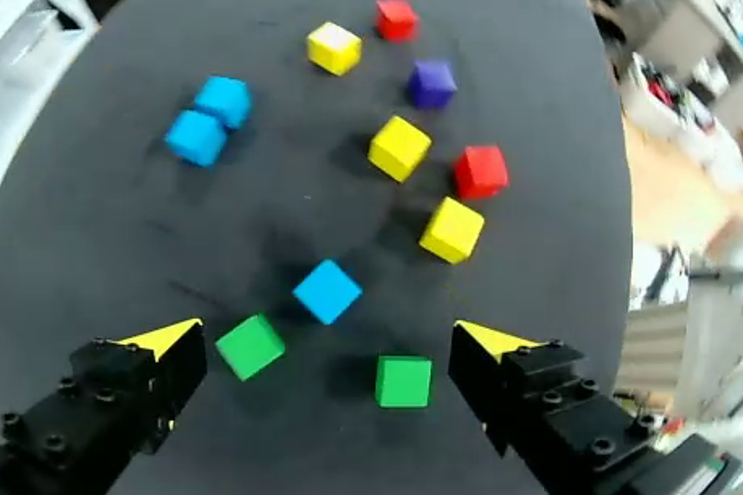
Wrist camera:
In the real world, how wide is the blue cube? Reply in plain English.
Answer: To fit around the blue cube, the fingers should spread 1.2in.
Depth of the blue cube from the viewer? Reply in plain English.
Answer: The range from the camera to the blue cube is 7.9in.
